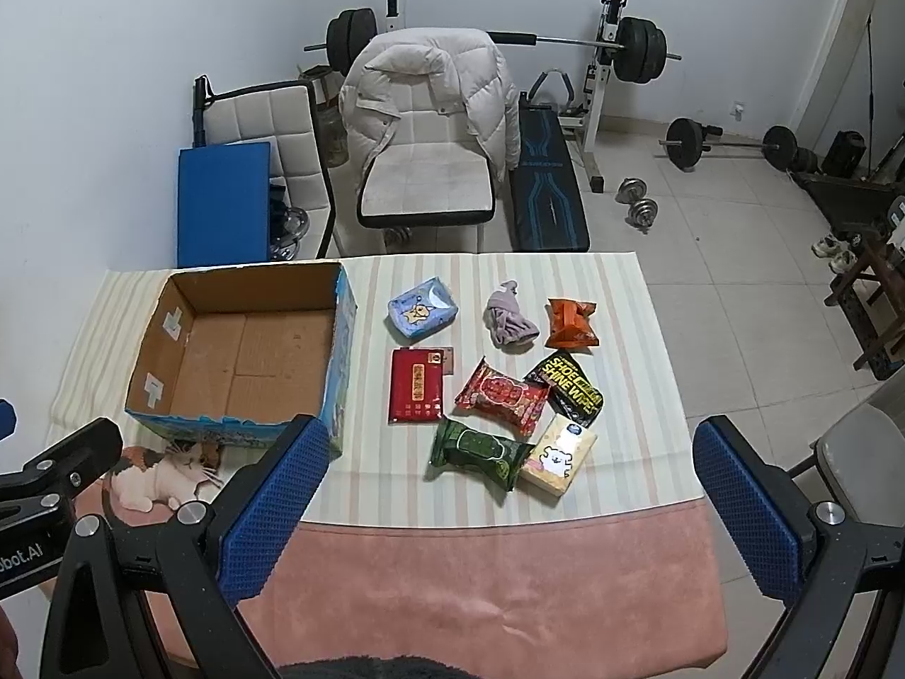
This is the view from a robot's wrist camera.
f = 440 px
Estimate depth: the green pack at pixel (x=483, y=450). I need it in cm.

53.1 centimetres or so.

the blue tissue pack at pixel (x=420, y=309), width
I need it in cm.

Roughly 10.6 centimetres.

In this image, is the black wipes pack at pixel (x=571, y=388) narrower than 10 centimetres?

yep

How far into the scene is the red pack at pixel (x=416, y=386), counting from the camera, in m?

Around 0.621 metres.

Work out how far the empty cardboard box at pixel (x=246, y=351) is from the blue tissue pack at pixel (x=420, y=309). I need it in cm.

It's about 31.0 centimetres.

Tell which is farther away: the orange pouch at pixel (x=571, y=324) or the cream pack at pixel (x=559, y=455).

The more distant is the orange pouch.

